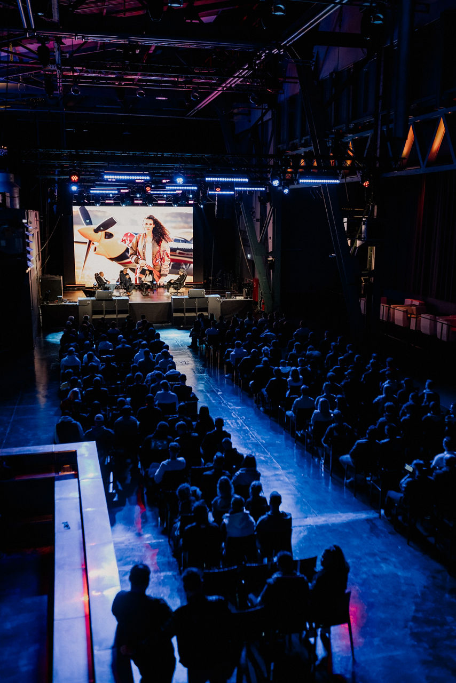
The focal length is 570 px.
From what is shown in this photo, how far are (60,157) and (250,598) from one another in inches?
603

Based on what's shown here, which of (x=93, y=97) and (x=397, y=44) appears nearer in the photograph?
(x=397, y=44)

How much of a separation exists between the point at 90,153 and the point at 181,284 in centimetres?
1239

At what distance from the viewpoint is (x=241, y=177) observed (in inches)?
615

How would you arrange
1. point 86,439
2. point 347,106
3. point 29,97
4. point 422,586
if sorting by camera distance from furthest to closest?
point 29,97, point 347,106, point 86,439, point 422,586

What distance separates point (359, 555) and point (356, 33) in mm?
13393

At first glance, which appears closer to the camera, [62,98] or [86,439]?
[86,439]

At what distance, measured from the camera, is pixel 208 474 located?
7.10 metres

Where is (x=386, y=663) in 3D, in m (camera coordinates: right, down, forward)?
(1.39, 2.83, 4.97)

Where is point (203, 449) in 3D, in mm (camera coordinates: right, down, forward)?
(-365, 1582, 8320)

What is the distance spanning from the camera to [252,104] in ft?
75.2

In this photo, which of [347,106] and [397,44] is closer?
[397,44]

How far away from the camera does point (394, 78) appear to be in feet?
40.8

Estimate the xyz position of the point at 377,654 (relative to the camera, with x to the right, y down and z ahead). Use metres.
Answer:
(1.34, 2.81, 5.07)

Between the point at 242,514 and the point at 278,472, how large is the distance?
11.0 ft

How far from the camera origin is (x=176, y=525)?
21.3ft

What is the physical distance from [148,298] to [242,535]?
60.0 feet

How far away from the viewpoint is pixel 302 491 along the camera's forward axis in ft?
27.8

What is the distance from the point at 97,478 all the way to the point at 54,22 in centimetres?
812

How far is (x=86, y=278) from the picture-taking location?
1056 inches

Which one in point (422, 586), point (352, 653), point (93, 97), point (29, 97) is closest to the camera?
point (352, 653)

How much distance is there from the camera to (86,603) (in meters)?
4.61

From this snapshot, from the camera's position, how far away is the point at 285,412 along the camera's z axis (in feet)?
36.5
